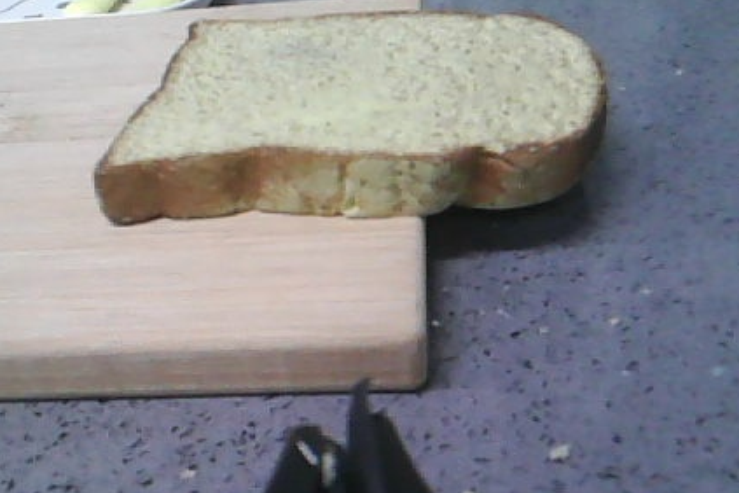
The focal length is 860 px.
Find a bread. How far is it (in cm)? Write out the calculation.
Location: (367, 107)
Opposite edges: (128, 121), (605, 108)
Apparent size = √((605 - 128)² + (121 - 108)²) = 477 px
Actual size ≈ 14.3 cm
Distance from the camera = focal length · actual size / apparent size = 860 · 14.3 / 477 = 25.8 cm
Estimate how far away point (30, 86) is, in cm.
34.4
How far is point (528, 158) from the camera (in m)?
0.232
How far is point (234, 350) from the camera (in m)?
0.201
